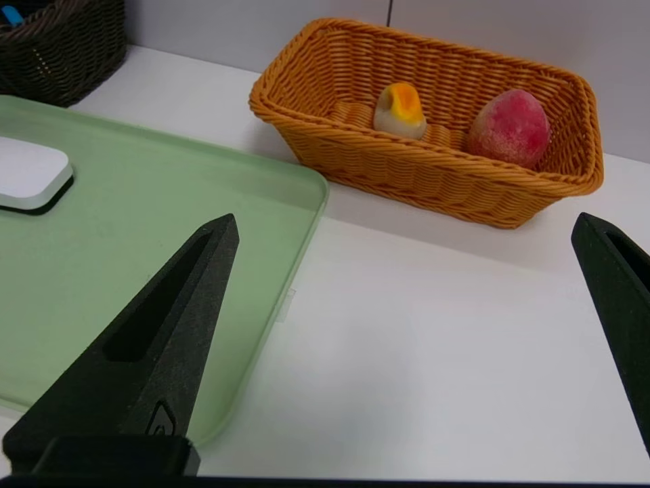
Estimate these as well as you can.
The spot at (x=97, y=366) — depth, in millimeters?
70 millimeters
Depth reading at the spot at (x=382, y=97), in millimeters?
444 millimeters
Work out how far the spot at (x=542, y=217) is from the camera's viewpoint. Give it in millimeters.
410 millimeters
